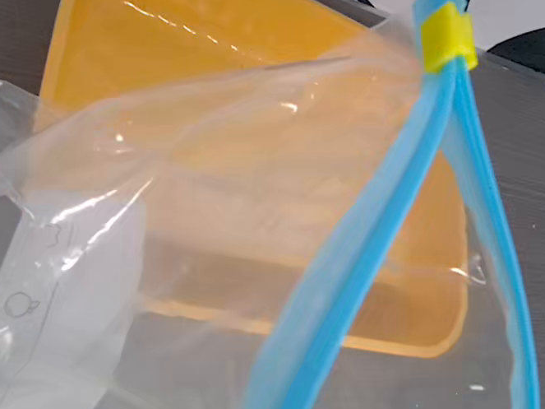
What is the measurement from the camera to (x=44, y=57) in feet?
1.298

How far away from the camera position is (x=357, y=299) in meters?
0.090

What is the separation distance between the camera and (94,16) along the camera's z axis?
1.326 ft

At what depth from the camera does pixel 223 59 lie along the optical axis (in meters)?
0.462

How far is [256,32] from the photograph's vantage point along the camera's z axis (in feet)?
1.507

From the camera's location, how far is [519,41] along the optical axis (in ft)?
2.311

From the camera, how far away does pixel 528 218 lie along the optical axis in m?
0.649

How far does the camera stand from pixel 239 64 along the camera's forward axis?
470mm

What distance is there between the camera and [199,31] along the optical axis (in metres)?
0.452
